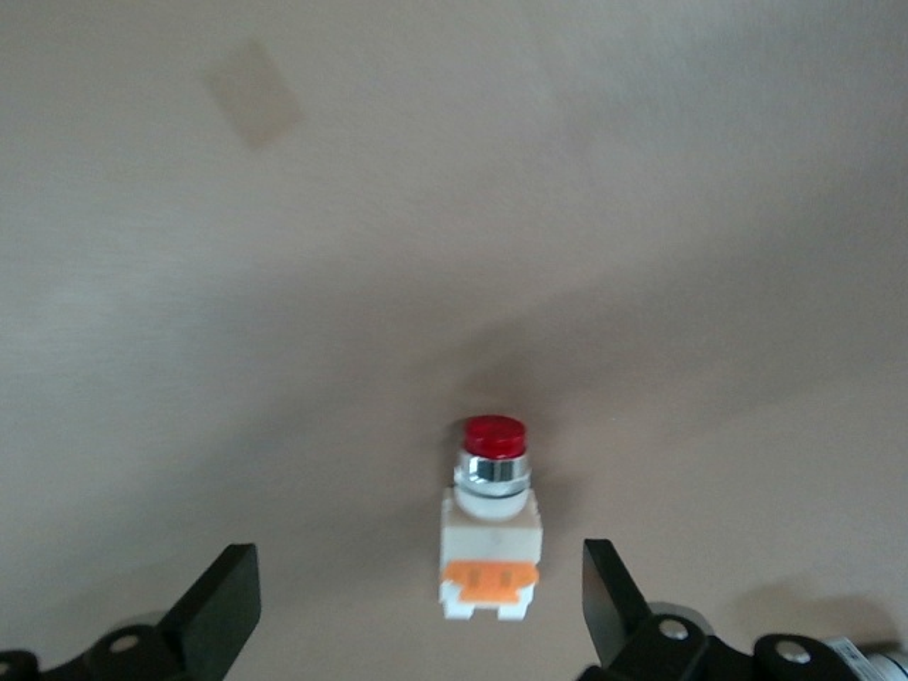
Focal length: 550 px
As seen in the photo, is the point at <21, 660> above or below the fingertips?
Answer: Below.
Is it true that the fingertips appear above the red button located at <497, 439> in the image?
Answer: No.
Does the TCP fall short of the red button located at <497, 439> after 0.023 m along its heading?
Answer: Yes.
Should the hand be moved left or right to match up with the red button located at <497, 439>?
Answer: Right.
